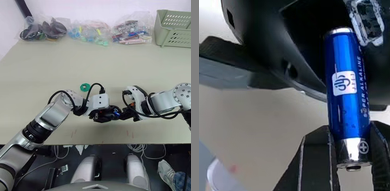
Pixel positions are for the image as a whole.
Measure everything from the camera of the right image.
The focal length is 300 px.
Q: Report the longest visible dimension of the battery at <348, 110>. Round it.
A: 5cm
Q: From this vantage point, how far off is the battery at <348, 110>? Round it.
A: 10cm
